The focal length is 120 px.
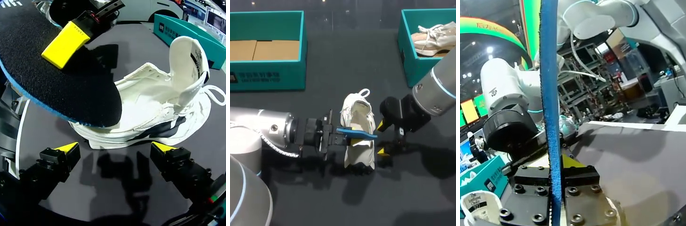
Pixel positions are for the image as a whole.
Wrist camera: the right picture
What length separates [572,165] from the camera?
88mm

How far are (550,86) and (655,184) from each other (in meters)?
0.25

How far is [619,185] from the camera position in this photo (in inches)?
8.70

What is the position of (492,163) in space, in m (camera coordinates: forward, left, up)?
(0.466, 0.383, -0.249)

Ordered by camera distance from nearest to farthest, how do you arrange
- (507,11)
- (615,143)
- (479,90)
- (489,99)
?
(489,99) < (615,143) < (507,11) < (479,90)

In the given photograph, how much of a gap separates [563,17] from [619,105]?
3061mm

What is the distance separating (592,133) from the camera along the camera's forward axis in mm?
674

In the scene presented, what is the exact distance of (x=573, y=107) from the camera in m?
2.42

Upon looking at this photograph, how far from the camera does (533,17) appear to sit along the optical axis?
343.1cm

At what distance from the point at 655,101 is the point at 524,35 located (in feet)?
17.87

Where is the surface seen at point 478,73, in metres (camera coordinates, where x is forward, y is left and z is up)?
(4.653, 4.754, 2.026)

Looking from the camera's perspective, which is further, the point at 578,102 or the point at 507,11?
the point at 507,11

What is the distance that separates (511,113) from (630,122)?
244.2cm

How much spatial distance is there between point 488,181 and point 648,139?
1.956ft

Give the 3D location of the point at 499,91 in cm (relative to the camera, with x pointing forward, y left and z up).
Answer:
(20.8, 14.3, 4.3)

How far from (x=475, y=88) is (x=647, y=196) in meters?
7.61

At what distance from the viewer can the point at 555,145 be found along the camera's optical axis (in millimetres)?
68

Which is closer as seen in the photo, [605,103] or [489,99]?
[489,99]

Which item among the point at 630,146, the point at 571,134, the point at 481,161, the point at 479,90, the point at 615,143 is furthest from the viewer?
the point at 479,90

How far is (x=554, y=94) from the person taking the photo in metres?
0.06

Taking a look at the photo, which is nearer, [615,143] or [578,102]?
[615,143]

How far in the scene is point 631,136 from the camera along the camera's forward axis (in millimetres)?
398

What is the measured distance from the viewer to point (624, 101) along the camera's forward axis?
289.0cm
